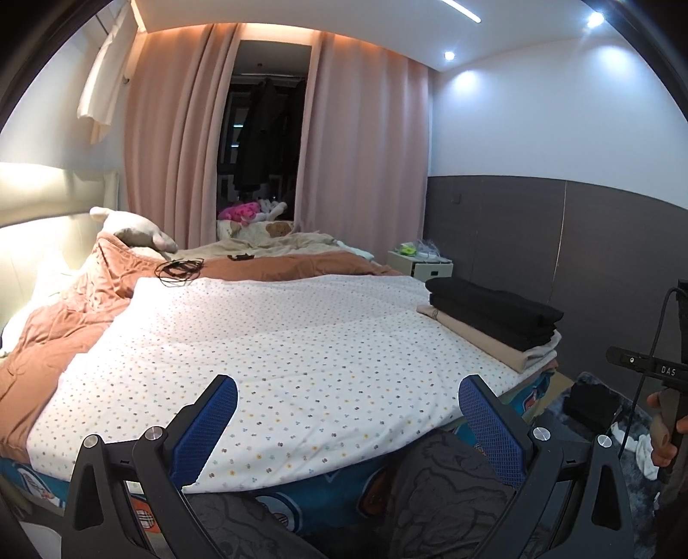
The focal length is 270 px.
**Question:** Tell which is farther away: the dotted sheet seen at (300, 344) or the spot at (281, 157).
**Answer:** the spot at (281, 157)

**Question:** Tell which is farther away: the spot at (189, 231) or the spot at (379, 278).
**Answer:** the spot at (189, 231)

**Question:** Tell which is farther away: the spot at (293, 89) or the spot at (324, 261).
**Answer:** the spot at (293, 89)

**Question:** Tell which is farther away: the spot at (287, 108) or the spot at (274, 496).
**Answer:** the spot at (287, 108)

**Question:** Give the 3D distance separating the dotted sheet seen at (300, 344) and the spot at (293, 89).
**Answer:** 8.8 feet

